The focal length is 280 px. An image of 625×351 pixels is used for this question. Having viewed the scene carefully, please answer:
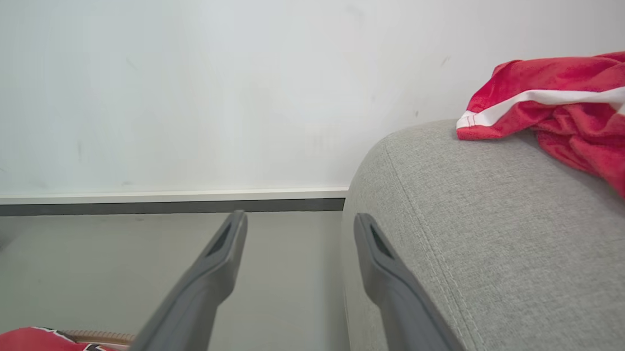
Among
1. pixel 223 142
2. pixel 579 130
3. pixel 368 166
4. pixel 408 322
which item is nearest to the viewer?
pixel 408 322

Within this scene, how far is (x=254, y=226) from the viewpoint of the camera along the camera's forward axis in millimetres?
674

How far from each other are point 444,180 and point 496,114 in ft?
0.29

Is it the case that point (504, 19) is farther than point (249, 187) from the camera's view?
No

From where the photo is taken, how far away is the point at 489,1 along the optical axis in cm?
47.2

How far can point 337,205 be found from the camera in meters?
0.69

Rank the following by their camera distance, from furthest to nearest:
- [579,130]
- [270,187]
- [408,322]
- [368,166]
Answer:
[270,187], [368,166], [579,130], [408,322]

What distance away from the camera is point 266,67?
1.729 ft

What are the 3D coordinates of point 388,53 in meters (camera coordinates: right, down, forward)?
(0.135, -0.219, 0.515)

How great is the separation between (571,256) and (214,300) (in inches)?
7.32

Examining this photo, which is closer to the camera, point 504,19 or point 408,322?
point 408,322

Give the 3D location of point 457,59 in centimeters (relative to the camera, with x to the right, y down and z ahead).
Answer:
(26.2, -21.1, 52.0)

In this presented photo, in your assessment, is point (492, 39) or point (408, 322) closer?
point (408, 322)

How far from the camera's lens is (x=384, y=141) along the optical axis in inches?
13.36

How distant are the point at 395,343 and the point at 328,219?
62.8 cm

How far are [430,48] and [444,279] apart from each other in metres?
0.47

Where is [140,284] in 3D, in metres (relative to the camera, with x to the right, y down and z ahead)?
(-0.364, 0.228, 0.533)

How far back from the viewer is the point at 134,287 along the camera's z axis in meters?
0.53

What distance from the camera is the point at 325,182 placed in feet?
2.18

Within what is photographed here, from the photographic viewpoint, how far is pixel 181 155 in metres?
0.63

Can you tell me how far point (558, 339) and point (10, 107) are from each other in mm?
930

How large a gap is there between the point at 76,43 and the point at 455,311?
2.337 ft

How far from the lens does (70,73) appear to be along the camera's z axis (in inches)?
20.74
